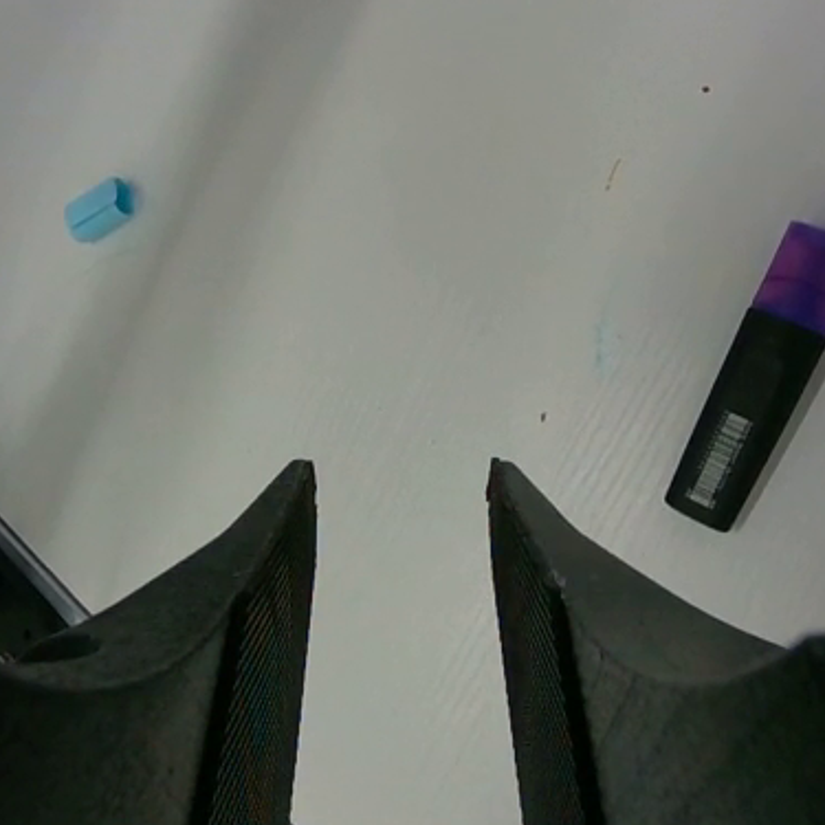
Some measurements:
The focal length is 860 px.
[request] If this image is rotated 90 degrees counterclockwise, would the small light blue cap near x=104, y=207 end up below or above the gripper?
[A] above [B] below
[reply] B
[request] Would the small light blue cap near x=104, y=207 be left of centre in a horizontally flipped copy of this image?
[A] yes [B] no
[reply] B
